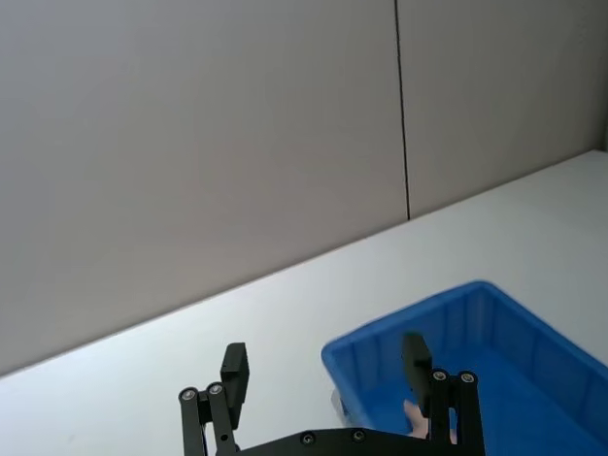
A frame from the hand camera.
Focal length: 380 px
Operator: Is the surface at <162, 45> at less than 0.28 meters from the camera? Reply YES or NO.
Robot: NO.
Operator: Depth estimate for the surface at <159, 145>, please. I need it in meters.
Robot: 0.452 meters.
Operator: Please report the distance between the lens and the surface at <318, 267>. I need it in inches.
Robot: 22.2 inches.
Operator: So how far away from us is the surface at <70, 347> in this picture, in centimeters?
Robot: 50.7 centimeters.
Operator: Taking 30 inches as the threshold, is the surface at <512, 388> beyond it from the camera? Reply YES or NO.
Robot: NO.
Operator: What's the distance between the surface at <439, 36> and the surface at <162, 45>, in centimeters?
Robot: 37.0 centimeters.
